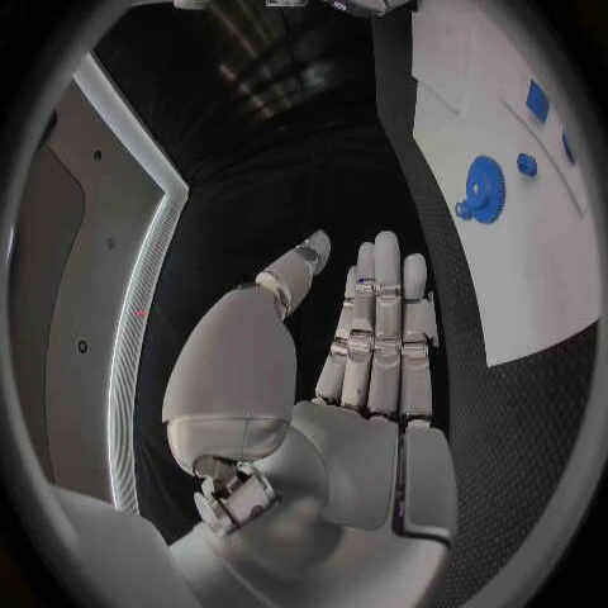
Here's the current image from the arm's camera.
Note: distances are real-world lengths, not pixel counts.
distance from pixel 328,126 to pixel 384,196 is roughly 641 mm
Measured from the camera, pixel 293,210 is 832 mm away.
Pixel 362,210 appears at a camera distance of 688 mm.
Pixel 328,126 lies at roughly 907 mm from the camera.
